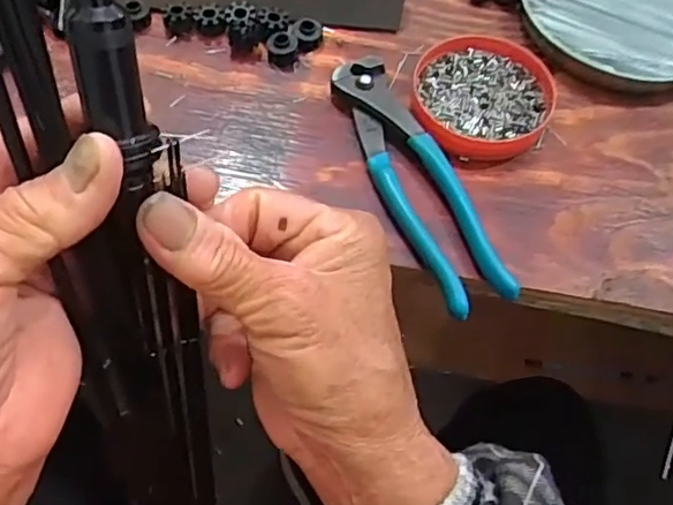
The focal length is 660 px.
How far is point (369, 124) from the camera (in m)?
0.346
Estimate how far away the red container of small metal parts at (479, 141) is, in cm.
38.6
